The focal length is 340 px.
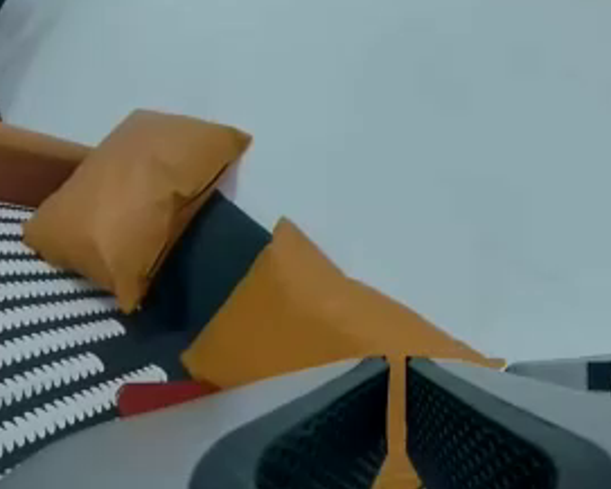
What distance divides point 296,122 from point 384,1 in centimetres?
41.4

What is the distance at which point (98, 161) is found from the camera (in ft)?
2.517

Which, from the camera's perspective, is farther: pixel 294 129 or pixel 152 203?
pixel 294 129

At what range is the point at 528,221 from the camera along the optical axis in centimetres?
65.3

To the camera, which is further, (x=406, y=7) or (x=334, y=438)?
(x=406, y=7)

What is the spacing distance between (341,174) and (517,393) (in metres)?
0.778

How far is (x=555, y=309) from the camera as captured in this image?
64.3 centimetres

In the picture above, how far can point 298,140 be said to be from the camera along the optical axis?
34.07 inches

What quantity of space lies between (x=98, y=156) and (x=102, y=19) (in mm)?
932

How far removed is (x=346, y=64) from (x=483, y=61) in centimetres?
35.5

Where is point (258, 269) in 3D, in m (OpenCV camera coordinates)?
(-0.093, 0.049, 0.692)

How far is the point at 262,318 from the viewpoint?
66.5cm

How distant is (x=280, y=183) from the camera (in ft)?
2.916

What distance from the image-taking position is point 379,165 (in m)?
0.783

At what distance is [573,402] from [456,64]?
83.8 cm

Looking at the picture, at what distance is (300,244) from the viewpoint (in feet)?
2.325

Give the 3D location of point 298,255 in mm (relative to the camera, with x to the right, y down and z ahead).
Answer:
(-14, 23, 690)

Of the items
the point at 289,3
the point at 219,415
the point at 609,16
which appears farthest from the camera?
the point at 289,3

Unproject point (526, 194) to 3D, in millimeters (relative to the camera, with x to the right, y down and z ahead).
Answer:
(490, -101, 650)

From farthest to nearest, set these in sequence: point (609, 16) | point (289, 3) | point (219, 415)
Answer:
point (289, 3) → point (609, 16) → point (219, 415)

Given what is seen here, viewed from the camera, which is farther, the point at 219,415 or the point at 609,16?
the point at 609,16

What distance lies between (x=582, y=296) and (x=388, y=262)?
467 millimetres

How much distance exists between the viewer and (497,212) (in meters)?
0.681
